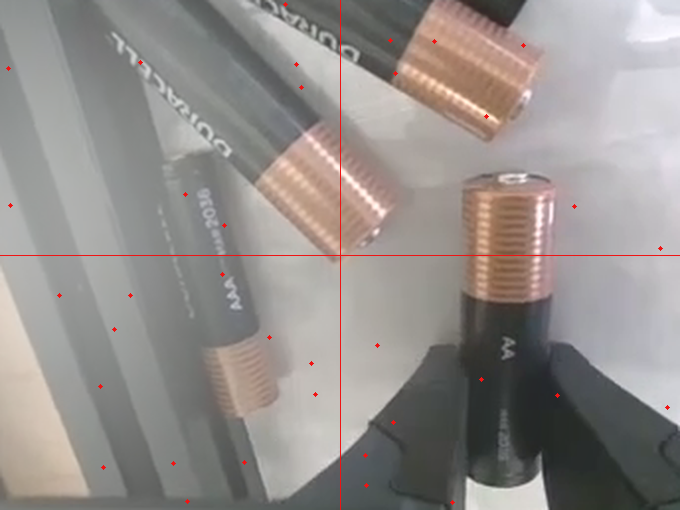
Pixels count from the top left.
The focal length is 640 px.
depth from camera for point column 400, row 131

The depth of point column 400, row 131 is 0.090m.

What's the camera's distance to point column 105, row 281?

As far as I can tell, point column 105, row 281 is 0.088m from the camera.

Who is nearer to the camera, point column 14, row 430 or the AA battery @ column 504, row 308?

Between point column 14, row 430 and the AA battery @ column 504, row 308, the one more in the foreground is the AA battery @ column 504, row 308.

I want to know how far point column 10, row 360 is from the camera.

The distance from the camera to point column 10, row 360 comes out to 0.117m.

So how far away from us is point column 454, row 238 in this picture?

The image puts point column 454, row 238 at a depth of 0.095m.

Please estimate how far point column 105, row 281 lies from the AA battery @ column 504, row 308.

The real-world distance between point column 105, row 281 and the AA battery @ column 504, row 308 is approximately 0.054m.

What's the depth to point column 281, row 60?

The distance between the lens and point column 281, row 60 is 0.091m.

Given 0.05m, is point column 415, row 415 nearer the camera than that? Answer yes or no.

no

